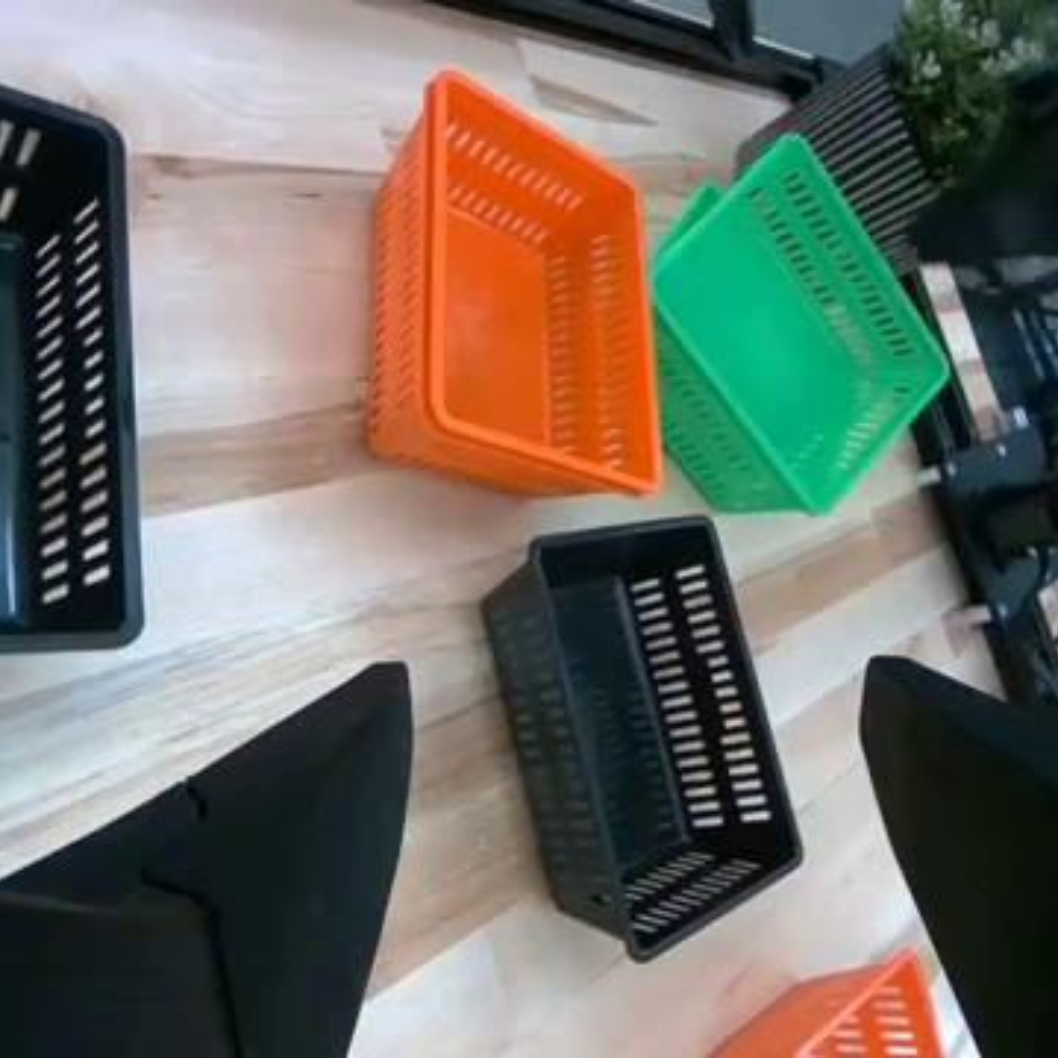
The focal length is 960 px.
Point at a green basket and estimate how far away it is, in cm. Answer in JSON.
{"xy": [806, 368], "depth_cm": 59.4}
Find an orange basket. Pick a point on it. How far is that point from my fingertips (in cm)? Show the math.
Where the fingertips would meet: pixel (638, 704), depth ~ 11.0 cm
Orange basket: pixel (512, 310), depth ~ 45.3 cm
Forward = object depth - fingertip depth = 45.3 - 11.0 = 34.3 cm
Right of the fingertips ~ -2.8 cm
Down from the fingertips ~ -12.8 cm
Distance = sqrt(forward**2 + right**2 + down**2) = sqrt(34.3**2 + (-2.8)**2 + (-12.8)**2) = 36.7 cm
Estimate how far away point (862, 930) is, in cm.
52.2
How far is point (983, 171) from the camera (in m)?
0.45
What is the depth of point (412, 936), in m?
0.34
